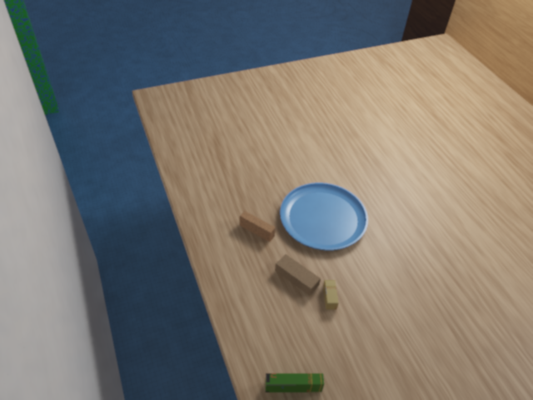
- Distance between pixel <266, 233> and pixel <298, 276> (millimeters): 132
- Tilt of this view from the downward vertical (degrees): 42
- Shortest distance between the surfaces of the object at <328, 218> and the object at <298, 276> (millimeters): 54
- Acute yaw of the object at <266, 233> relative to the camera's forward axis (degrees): 59
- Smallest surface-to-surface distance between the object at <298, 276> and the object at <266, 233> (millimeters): 61
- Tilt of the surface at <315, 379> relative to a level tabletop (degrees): 1
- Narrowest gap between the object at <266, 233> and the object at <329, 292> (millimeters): 161
